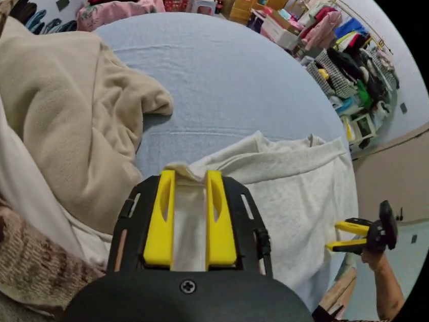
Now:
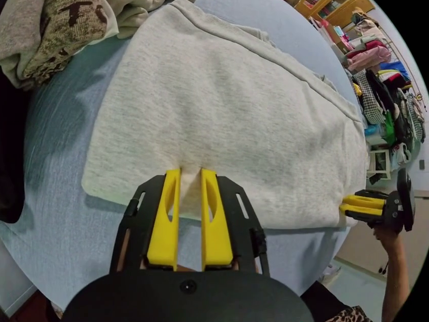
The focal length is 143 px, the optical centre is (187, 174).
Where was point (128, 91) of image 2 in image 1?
hidden
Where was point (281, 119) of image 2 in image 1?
[279, 242]
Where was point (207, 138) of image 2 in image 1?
hidden
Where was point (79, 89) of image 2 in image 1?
hidden
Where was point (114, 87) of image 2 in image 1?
hidden
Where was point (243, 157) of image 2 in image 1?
hidden
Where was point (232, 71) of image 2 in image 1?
hidden
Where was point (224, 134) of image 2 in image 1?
hidden
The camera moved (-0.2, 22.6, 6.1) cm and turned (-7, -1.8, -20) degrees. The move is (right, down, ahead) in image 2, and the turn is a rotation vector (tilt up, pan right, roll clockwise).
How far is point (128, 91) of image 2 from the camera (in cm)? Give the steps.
In image 1: hidden, so can't triangulate
Depth ≈ 12.6 cm
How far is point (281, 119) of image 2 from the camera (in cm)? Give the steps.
In image 1: (279, 242)
Lens distortion: too large to triangulate
Depth ≈ 16.4 cm
